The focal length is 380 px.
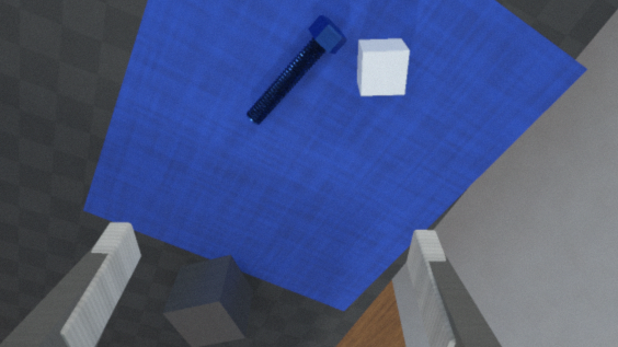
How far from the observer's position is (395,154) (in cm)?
27.9

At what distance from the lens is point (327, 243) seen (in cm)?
32.9

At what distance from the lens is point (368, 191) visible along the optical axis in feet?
0.98

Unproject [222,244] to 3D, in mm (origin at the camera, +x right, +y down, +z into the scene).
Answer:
(-75, 62, 331)

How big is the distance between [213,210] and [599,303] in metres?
0.54

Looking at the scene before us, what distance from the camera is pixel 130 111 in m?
0.26

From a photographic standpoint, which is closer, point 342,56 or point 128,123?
point 342,56

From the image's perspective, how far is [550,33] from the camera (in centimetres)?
23.2

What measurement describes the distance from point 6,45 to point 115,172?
0.10 metres

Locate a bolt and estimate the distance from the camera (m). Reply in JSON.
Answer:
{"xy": [298, 67], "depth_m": 0.231}

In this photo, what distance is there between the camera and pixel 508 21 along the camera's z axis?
228 millimetres

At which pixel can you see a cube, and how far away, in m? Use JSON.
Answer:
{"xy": [382, 67], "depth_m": 0.218}

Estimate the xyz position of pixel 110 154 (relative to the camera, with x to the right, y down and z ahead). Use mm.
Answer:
(-147, -14, 282)

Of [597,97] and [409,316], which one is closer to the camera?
[597,97]

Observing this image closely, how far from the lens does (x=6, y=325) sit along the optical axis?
40.1 centimetres

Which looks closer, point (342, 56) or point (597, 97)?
point (342, 56)

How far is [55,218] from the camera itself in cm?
31.7

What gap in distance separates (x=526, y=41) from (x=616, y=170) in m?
0.46

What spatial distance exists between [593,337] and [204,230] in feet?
1.74
